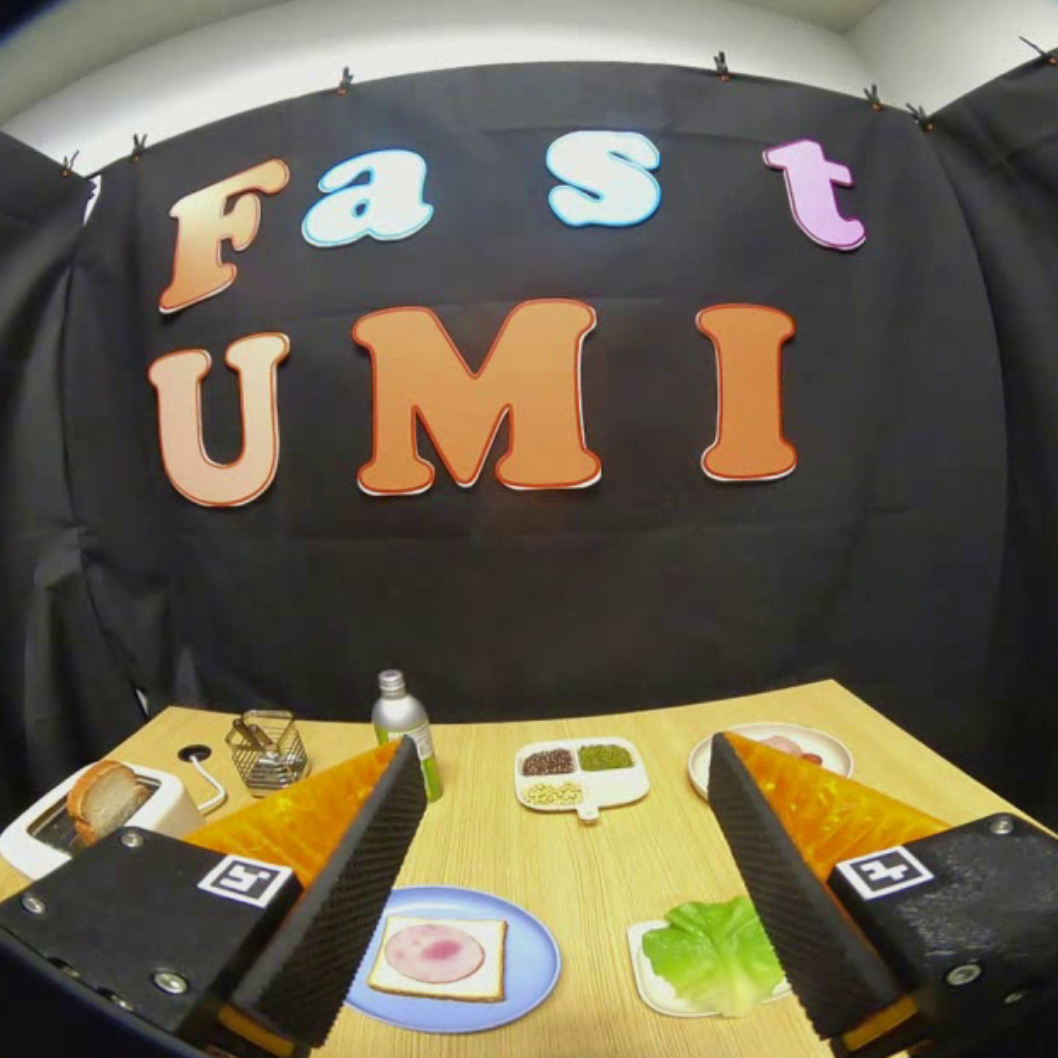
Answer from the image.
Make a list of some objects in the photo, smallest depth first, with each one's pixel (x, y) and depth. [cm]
black wire basket: [266, 748], 52.5 cm
green bottle: [396, 713], 54.3 cm
white divided tray: [615, 787], 58.4 cm
orange letter: [208, 217], 72.7 cm
light blue letter: [377, 195], 72.9 cm
light blue letter: [607, 179], 73.1 cm
purple letter: [810, 179], 73.2 cm
orange letter: [530, 372], 77.6 cm
orange letter: [176, 377], 78.3 cm
orange letter: [748, 443], 80.6 cm

